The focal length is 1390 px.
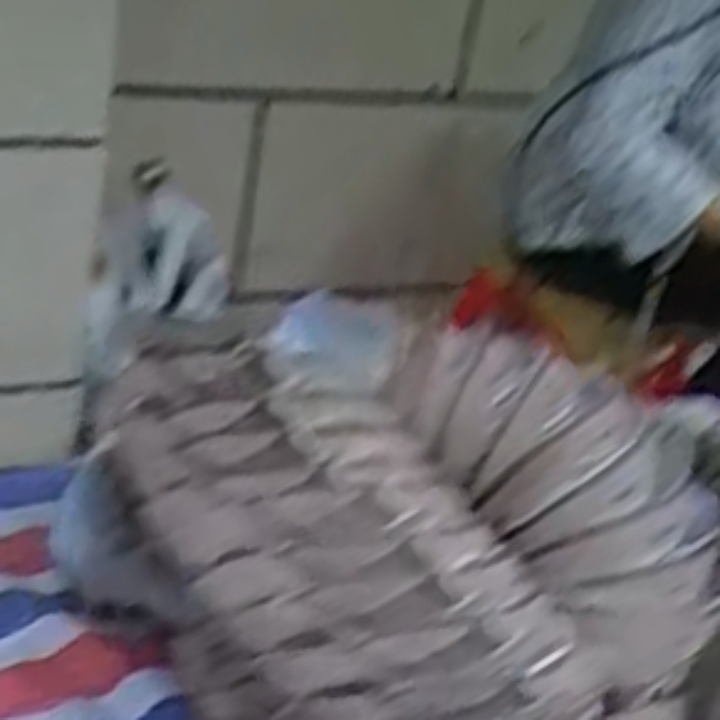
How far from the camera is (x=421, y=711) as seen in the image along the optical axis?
1089 mm

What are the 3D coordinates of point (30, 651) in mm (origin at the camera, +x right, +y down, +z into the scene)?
(-332, 295, 1368)

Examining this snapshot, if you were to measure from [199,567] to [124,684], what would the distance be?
29.1cm

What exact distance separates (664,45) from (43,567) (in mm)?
821

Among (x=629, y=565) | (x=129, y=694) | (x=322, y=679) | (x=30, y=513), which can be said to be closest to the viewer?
(x=322, y=679)

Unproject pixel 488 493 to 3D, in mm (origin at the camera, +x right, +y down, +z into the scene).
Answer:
(111, 116, 1219)

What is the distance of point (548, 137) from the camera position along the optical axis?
60.92 inches

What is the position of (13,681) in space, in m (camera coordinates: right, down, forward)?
(-0.340, 0.317, 1.328)

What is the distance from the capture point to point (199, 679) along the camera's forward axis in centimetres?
129.1

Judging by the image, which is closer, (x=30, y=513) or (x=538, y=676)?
(x=538, y=676)

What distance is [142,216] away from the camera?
154.0cm

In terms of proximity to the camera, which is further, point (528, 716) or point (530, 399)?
point (530, 399)

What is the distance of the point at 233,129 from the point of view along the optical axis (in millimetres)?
1468

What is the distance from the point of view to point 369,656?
1067 millimetres

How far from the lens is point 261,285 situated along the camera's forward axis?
6.041 feet

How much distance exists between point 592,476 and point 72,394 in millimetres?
661

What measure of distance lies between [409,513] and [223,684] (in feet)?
0.99

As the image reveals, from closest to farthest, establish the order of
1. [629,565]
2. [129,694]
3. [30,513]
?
1. [629,565]
2. [129,694]
3. [30,513]

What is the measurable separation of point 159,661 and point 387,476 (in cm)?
37.8

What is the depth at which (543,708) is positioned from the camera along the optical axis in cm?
110.4

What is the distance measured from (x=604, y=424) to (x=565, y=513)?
0.08 m

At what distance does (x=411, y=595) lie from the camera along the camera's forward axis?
42.39 inches
